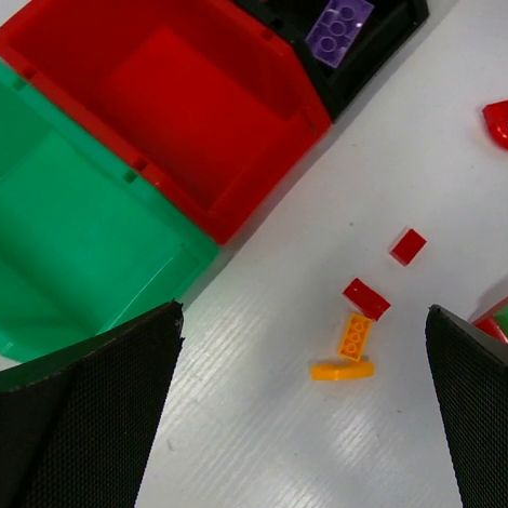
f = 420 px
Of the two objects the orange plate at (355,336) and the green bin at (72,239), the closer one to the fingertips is the orange plate.
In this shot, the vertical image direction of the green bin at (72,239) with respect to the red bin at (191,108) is down.
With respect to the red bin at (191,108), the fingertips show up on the right side of the frame.
